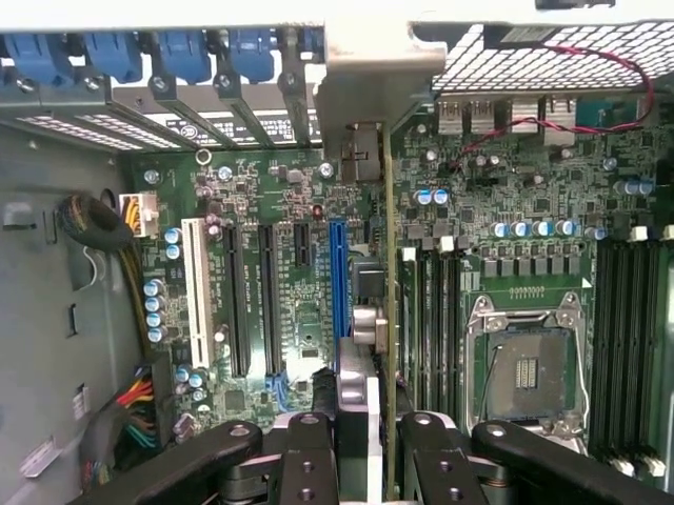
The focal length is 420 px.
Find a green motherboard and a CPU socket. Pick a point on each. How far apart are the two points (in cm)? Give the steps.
Green motherboard: at (284, 200), depth: about 24.1 cm
CPU socket: at (526, 369), depth: about 25.7 cm
Difference in the image plane: about 18.1 cm
Depth difference = 25.7 - 24.1 = 1.6 cm
Straight-line distance = sqrt(difference in the image plane^2 + depth difference^2) = sqrt(18.1^2 + 1.6^2) = 18.2 cm
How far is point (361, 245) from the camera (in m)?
0.244
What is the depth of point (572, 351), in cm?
25.8
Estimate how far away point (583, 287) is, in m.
0.255
